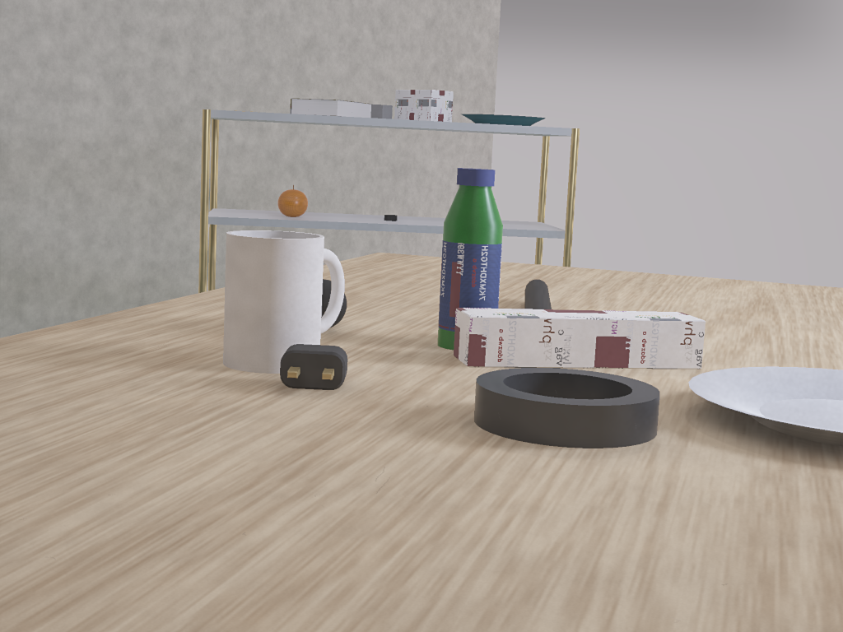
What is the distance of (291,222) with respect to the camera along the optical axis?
2.58m

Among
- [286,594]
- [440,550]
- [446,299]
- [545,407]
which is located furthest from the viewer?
[446,299]

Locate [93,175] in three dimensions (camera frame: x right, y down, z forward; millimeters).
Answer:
(-1238, -530, 4465)

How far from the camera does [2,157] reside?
4163 millimetres

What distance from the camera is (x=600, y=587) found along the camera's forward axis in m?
0.44

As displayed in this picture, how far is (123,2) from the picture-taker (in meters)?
4.47

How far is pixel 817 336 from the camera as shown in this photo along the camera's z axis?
1.11 m

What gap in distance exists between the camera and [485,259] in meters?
0.93

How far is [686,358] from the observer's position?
0.90m

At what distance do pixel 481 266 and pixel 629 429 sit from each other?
11.76 inches

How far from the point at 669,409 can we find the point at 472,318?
0.563ft

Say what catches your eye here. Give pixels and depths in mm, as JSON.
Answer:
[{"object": "mug", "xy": [276, 296], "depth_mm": 804}, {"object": "charger", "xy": [314, 367], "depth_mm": 763}]

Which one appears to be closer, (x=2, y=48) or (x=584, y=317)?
(x=584, y=317)

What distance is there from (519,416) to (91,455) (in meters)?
0.23

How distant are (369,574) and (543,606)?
6.7 centimetres

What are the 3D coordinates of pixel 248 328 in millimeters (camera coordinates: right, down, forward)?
(-119, 9, 809)

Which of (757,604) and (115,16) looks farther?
(115,16)

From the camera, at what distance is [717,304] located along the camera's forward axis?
4.342ft
